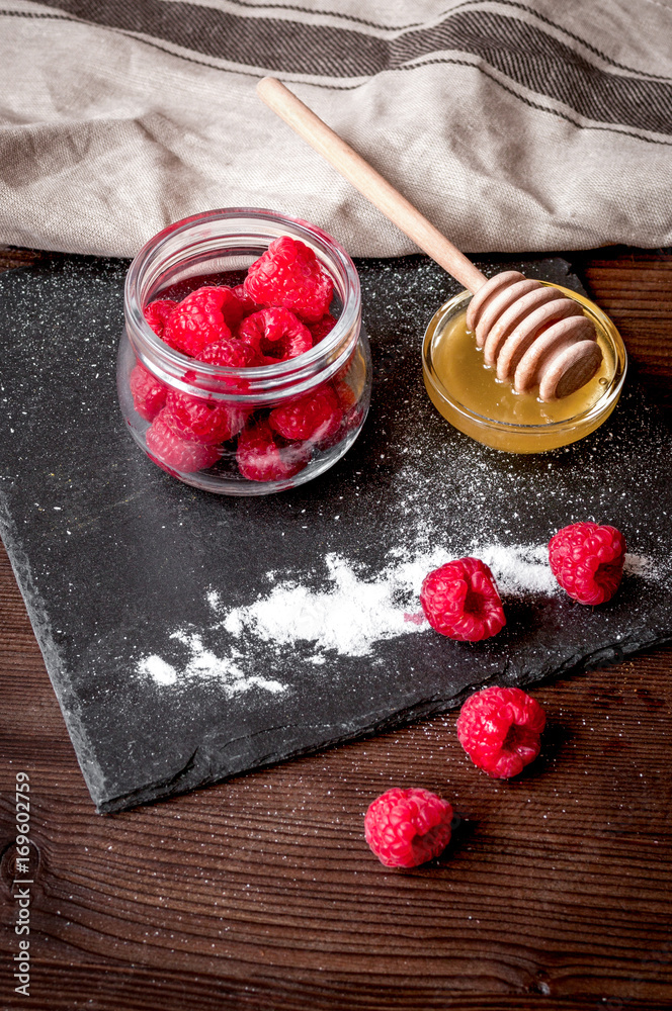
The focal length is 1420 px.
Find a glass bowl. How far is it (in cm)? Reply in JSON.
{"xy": [499, 398], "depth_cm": 40.6}
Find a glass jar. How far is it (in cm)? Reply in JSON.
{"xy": [243, 386], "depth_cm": 35.5}
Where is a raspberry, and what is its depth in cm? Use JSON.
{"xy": [501, 730], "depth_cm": 34.3}
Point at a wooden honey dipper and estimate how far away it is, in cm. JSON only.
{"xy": [497, 301], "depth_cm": 39.5}
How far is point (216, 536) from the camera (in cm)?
38.3
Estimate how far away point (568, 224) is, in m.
0.446
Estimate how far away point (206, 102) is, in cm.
47.5
